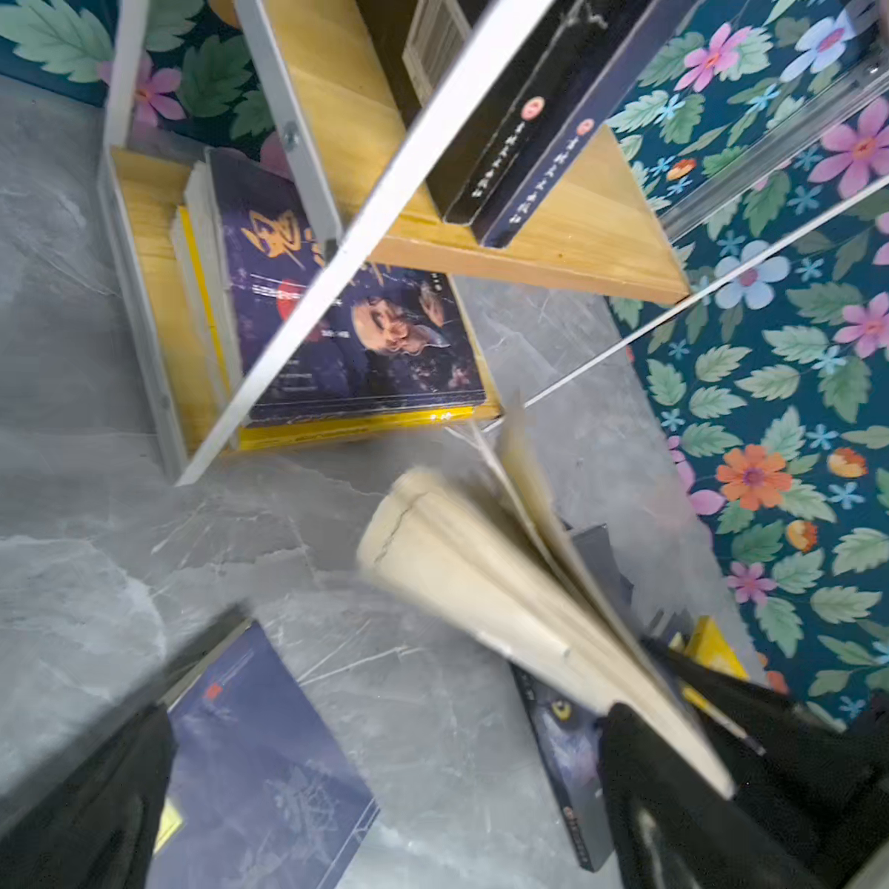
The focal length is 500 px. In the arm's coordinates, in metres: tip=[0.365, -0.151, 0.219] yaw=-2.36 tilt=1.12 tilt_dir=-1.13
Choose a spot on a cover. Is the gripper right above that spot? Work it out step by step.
Cover: pixel (267, 794)
Spot straight below the gripper: (141, 766)
Error right in the image ≈ 0.063 m
Error up in the image ≈ -0.012 m
Image right, in the arm's axes = (cos(yaw), sin(yaw)) = (cos(-2.36), sin(-2.36)) = (-0.710, -0.704)
Image up, in the arm's axes = (-sin(yaw), cos(yaw)) = (0.704, -0.710)
Move = error right · image right + error up · image up = 0.063 · (-0.710, -0.704) + (-0.012) · (0.704, -0.710) = (-0.053, -0.036) m
Target = tip + move = (0.365, -0.151) + (-0.053, -0.036) = (0.312, -0.187) m
Distance to move = √((-0.053)² + (-0.036)²) = 0.064 m
Lined up (within 0.02 m)? 0.064 ≥ 0.02, so no
